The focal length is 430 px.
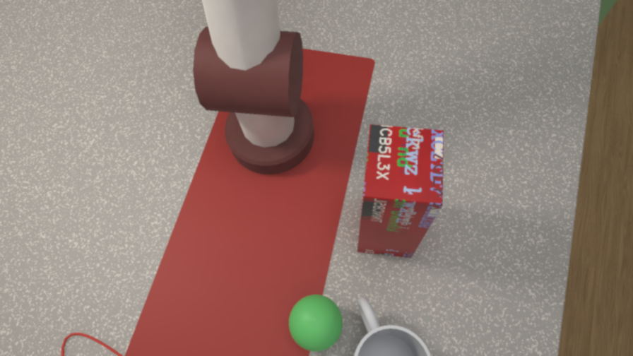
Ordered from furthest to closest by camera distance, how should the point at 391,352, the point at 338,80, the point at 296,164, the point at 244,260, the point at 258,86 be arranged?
the point at 338,80 → the point at 296,164 → the point at 244,260 → the point at 391,352 → the point at 258,86

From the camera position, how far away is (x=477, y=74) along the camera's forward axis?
62.2 cm

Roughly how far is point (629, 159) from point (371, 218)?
1514mm

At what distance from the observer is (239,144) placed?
557 millimetres

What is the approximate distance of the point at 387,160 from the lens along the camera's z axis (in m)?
0.371

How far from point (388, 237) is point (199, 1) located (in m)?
0.519

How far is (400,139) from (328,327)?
0.206m

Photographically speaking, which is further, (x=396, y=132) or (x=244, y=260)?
(x=244, y=260)

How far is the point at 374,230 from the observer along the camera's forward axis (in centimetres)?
43.8

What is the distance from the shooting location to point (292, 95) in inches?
17.85

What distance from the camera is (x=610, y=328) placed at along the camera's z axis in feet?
4.206

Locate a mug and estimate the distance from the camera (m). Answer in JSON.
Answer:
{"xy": [388, 338], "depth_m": 0.479}

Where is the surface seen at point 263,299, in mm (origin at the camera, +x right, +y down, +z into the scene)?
(-62, 144, 509)

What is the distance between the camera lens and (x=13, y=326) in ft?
1.683

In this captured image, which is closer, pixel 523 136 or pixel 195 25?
pixel 523 136

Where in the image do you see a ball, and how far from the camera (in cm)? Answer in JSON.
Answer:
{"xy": [316, 323], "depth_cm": 43.9}

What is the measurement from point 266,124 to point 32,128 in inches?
14.87

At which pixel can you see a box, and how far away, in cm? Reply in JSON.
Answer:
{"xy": [400, 188], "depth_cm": 35.9}

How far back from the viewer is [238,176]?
57.7cm

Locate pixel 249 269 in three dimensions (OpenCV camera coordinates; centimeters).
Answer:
(-8.2, 11.2, 52.4)
